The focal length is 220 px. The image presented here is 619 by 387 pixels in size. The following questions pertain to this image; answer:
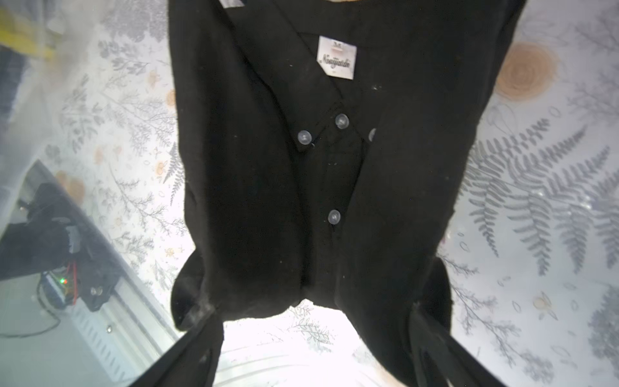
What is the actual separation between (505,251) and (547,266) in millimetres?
26

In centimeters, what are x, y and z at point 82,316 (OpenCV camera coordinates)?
(-32.3, 15.9, 30.3)

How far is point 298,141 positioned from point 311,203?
0.050 meters

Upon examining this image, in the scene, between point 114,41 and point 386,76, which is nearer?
point 386,76

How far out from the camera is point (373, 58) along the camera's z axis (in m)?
0.181

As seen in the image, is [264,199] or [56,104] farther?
[56,104]

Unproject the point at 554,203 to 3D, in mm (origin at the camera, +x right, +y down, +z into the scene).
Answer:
(175, 5, 156)

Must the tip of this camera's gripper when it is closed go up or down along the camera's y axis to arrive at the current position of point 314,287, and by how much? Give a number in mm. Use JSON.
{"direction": "down", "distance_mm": 21}

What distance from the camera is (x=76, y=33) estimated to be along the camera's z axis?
0.321 meters

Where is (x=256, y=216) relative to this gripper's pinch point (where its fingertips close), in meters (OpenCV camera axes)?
(-0.041, -0.036, 0.063)

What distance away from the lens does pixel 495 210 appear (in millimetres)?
166

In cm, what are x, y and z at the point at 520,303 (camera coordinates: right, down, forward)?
(15.5, 7.5, 16.1)

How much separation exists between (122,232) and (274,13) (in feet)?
1.005

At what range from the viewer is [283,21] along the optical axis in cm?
18.5

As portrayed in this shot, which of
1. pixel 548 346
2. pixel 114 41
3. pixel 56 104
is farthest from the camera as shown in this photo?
pixel 56 104

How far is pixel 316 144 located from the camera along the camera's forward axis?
0.183m

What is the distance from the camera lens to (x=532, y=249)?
0.159m

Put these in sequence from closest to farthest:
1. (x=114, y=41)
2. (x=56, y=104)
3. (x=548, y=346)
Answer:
(x=548, y=346)
(x=114, y=41)
(x=56, y=104)

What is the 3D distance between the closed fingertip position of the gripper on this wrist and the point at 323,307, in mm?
109

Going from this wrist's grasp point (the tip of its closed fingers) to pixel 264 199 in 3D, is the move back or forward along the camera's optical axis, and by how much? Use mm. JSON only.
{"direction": "forward", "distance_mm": 67}

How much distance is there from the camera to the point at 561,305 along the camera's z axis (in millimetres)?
154

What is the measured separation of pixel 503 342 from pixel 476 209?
0.311 feet

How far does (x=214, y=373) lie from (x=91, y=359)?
0.365 m

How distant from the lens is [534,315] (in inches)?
6.22

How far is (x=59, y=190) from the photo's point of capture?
32.5cm

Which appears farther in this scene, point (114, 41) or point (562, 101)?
point (114, 41)
